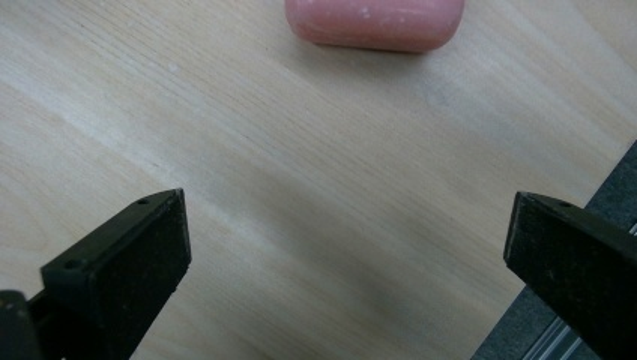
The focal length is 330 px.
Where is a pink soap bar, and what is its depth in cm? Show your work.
Position in the image: (398, 26)
Edge pixels: (290, 26), (457, 26)
Size in the image = 457 − 290 = 167 px
Actual size ≈ 5.1 cm
Distance from the camera = focal length × actual size / size in the image = 330 × 5.1 / 167 = 10.1 cm
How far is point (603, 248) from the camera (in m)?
0.062
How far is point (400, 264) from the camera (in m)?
0.131
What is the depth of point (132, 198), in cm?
13.2
